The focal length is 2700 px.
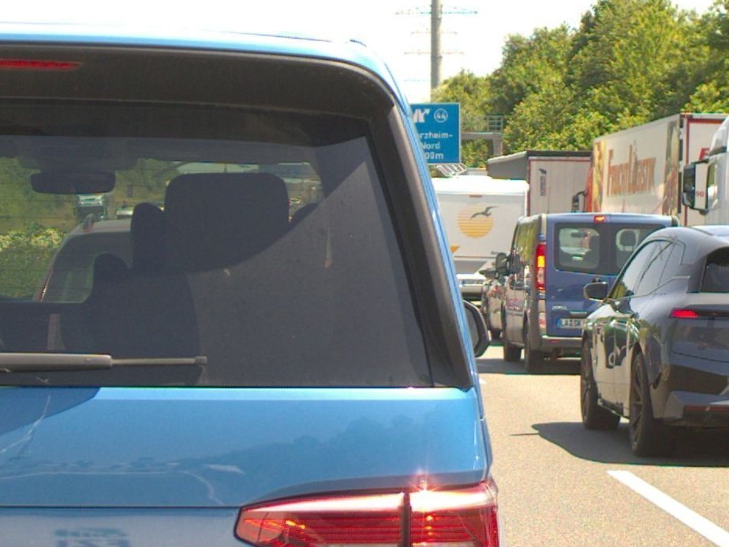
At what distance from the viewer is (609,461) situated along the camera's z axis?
753 inches

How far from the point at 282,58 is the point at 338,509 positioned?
822mm

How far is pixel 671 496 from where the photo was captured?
1657 centimetres

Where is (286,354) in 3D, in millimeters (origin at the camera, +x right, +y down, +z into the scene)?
(-122, 125, 4232)

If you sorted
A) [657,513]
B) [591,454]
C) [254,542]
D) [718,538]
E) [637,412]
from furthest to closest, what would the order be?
[637,412], [591,454], [657,513], [718,538], [254,542]

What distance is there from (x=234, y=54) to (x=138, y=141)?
0.96ft

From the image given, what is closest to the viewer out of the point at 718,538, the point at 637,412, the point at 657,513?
the point at 718,538

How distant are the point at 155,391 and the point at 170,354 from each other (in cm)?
24

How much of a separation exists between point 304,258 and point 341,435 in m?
0.29

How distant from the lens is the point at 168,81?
409 centimetres

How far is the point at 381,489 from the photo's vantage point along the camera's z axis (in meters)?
4.15

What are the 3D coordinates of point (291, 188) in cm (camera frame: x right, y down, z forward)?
(-11, -13, 415)

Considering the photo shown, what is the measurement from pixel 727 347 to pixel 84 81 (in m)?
14.9

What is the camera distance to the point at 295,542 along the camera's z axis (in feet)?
13.5

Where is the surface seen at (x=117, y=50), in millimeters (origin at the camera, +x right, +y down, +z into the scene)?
(-407, -367, 4457)

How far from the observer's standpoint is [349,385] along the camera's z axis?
14.0 ft

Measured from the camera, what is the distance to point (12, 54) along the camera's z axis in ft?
15.7

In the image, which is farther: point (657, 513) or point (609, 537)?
point (657, 513)

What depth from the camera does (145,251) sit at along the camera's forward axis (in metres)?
4.18

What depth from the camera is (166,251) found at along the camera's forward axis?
418cm

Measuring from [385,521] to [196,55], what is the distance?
851 mm

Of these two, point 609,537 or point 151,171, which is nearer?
point 151,171
